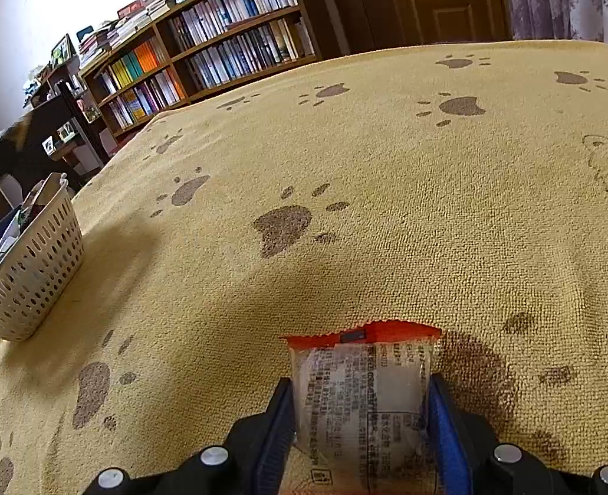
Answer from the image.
distance from camera to the spot at pixel column 150, row 43?
Answer:
Roughly 1746 millimeters.
distance from the spot at pixel column 148, row 455 to the spot at pixel column 356, row 275?
Answer:
Close to 132 millimeters.
Which object lies further away from the lens, the spot at pixel column 148, row 455 or the spot at pixel column 66, row 218?
Answer:
The spot at pixel column 66, row 218 sits farther back.
Measured from the camera, is the spot at pixel column 356, row 275 farther than the spot at pixel column 81, row 321? (yes/no)
Answer:
no
I'd like the distance from the camera to the spot at pixel column 333, row 21.
Answer:
Somewhere near 1500 millimeters.
From the camera, how far is the spot at pixel column 206, row 20?
Answer:
1552 millimeters, roughly.
Calculate the distance from the spot at pixel column 333, row 21 to the spot at pixel column 66, row 218.
Answer:
They're about 1649 millimeters apart.
The spot at pixel column 81, row 321 to the spot at pixel column 206, row 20, how far?
Answer:
I get 1823 millimeters.
